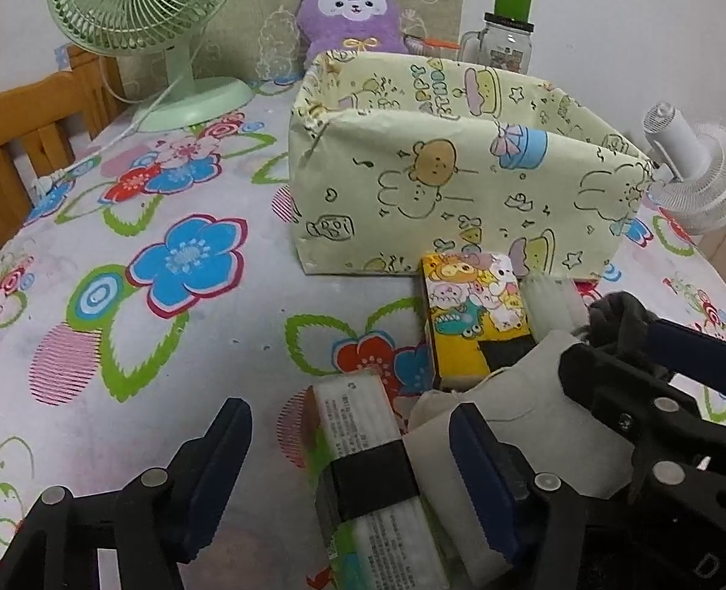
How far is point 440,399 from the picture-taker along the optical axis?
132mm

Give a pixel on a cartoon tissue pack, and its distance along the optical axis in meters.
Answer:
(475, 310), 0.166 meters

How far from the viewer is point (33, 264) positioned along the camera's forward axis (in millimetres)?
209

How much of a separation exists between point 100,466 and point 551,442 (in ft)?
0.608

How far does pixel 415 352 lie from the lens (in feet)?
0.587

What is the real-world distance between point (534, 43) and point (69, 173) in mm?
735

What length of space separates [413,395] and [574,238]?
0.415 feet

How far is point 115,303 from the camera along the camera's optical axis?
0.189 metres

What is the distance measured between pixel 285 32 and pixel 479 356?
21.66 inches

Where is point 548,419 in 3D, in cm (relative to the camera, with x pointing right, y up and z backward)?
(6.1, -4.0, -10.6)

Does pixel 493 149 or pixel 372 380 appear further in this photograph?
pixel 493 149

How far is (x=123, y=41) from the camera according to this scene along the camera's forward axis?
0.827ft

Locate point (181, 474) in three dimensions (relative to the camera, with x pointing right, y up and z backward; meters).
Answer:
(-0.041, -0.040, -0.069)

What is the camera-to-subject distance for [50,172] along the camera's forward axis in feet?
1.565

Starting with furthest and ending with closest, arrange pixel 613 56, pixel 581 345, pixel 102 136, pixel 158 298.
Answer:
pixel 613 56 → pixel 102 136 → pixel 158 298 → pixel 581 345

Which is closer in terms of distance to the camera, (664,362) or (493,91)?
(664,362)

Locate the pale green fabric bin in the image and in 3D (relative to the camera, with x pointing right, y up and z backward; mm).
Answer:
[465, 176], at (46, 53, -155)

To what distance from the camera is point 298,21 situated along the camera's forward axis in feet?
1.301

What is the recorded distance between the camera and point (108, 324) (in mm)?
179

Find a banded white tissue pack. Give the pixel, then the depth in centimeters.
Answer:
[380,490], 8.8 centimeters
